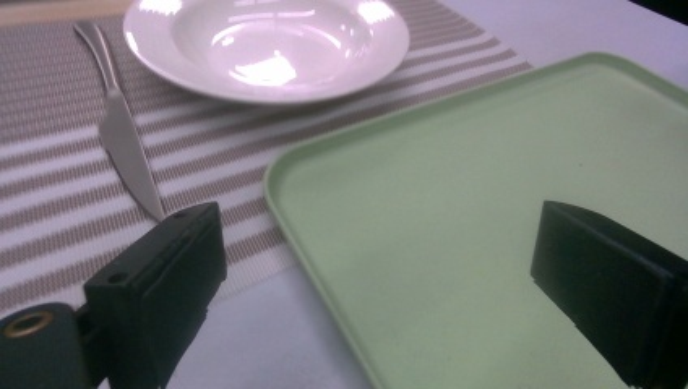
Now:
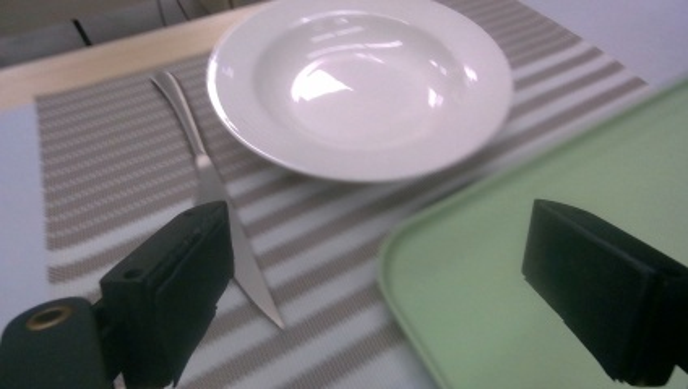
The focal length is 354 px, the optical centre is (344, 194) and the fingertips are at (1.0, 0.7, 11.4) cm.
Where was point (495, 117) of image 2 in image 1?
[388, 64]
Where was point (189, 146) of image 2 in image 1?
[103, 82]
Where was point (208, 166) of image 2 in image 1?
[118, 97]
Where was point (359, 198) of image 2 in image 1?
[263, 132]
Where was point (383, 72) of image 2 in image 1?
[298, 35]
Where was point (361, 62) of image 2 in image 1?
[278, 27]
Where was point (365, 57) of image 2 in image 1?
[283, 24]
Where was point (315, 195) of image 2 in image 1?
[221, 128]
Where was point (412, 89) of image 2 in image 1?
[324, 49]
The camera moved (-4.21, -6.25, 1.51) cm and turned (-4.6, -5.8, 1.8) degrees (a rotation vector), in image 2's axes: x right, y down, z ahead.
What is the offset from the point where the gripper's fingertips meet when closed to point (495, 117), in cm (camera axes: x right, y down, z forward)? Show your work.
Match in image 1: (388, 64)
Lens distortion: small
With the camera's turn undone = (388, 64) rotated by (4.6, 5.8, -1.8) degrees = (422, 26)
Shift in y = 26 - 117 = -91 px
Pixels from centre = 26 - 194 = -168 px
Depth = (focal length * move down - pixels from centre * move ahead) / shift = (354 * (-6.25) - (-168) * 1.51) / (-91) = (-2212.5 - (-253.68)) / (-91) = -1958.82 / (-91) = 21.5 cm
Right of the camera = (x - centre x) * depth / focal length = (495 - 344) * 21.5 / 354 = 9.2 cm
Down from the camera = (y - centre y) * depth / focal length = (117 - 194) * 21.5 / 354 = -4.7 cm
From the fingertips = (right, down, depth) - fingertips = (9.2, -4.7, 21.5) - (1.0, 0.7, 11.4) = (8.2, -5.4, 10.1) cm
Is that point where the fingertips would close? no
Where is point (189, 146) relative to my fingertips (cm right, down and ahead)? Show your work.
Match in image 1: (103, 82)
Lens distortion: small
With the camera's turn undone = (103, 82) rotated by (4.6, 5.8, -1.8) degrees = (143, 65)
Shift in y = 65 - 146 = -81 px
Pixels from centre = 65 - 194 = -129 px
Depth = (focal length * move down - pixels from centre * move ahead) / shift = (354 * (-6.25) - (-129) * 1.51) / (-81) = (-2212.5 - (-194.79)) / (-81) = -2017.71 / (-81) = 24.9 cm
Right of the camera = (x - centre x) * depth / focal length = (189 - 344) * 24.9 / 354 = -10.9 cm
Down from the camera = (y - centre y) * depth / focal length = (146 - 194) * 24.9 / 354 = -3.4 cm
From the fingertips = (right, down, depth) - fingertips = (-10.9, -3.4, 24.9) - (1.0, 0.7, 11.4) = (-11.9, -4.1, 13.5) cm
Is that point where the fingertips would close? no
